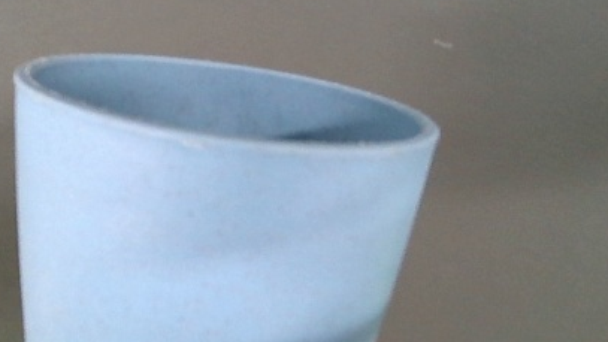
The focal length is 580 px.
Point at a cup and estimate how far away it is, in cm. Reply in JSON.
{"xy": [217, 211], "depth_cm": 8.0}
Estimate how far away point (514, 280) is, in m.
0.408
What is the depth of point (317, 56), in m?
0.357
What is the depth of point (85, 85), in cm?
12.5
